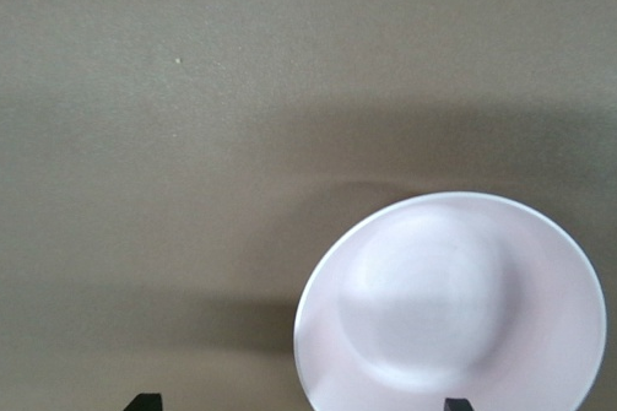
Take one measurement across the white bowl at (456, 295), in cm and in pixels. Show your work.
Real span ~ 12.0 cm
Edge pixels: (297, 366), (601, 293)
Span in pixels = sqrt((601 - 297)**2 + (366 - 293)**2) = 313 px
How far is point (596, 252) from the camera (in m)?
0.220
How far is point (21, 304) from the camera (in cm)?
22.7
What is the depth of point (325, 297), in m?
0.215
